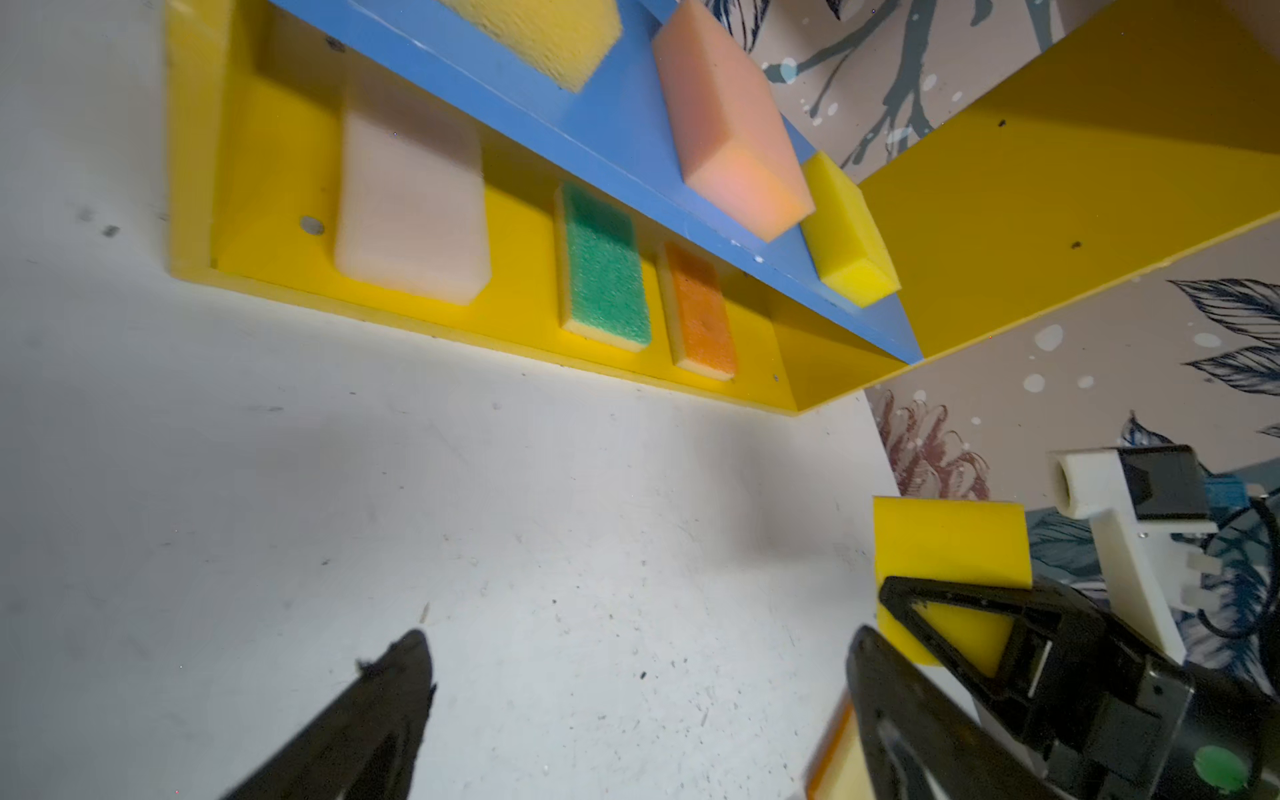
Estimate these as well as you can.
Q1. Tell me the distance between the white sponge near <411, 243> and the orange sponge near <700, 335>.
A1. 23.6cm

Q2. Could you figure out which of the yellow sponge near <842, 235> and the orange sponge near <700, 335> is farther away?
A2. the orange sponge

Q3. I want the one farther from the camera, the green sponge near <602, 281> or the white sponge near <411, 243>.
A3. the green sponge

